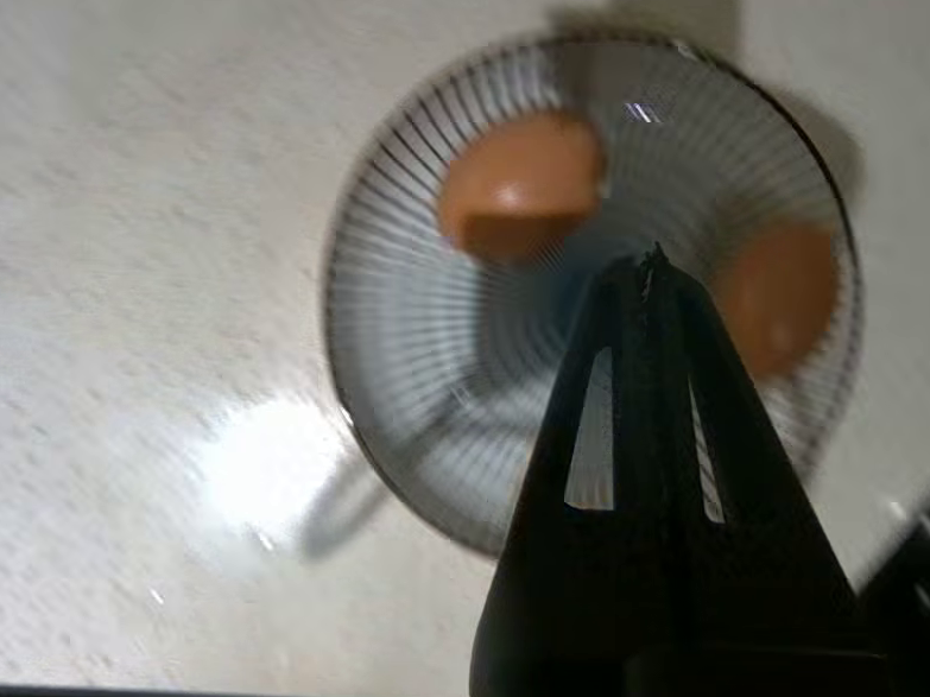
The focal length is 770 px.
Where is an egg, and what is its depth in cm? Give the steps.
Pixel: (778, 278)
Opposite edges: (756, 233), (810, 349)
Span in the image = √((810 - 756)² + (349 - 233)²) = 128 px
Physical span ≈ 4.1 cm
Distance = focal length × physical span / span in the image = 770 × 4.1 / 128 = 24.7 cm
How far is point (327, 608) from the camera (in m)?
0.258
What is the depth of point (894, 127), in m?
0.296
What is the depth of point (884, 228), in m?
0.299
